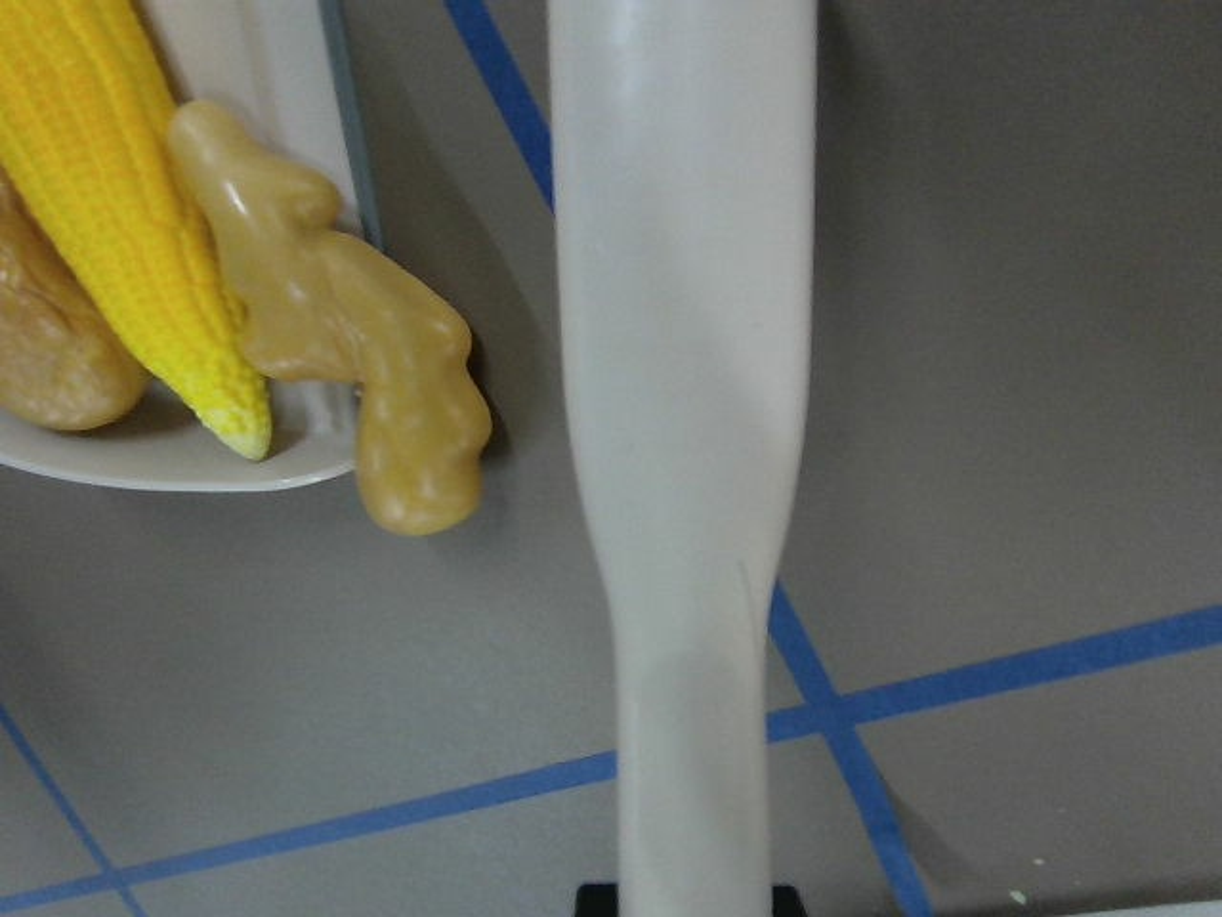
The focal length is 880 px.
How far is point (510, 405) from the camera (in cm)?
25.9
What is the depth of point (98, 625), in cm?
37.3
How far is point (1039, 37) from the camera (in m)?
0.181
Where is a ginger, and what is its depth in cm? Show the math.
Pixel: (356, 344)
Edge pixels: (177, 113), (480, 497)
Span in the image = sqrt((480 - 177)^2 + (497 - 113)^2) = 489 px
Actual span: about 12.8 cm
Depth = focal length * actual span / span in the image = 880 * 12.8 / 489 = 23.0 cm
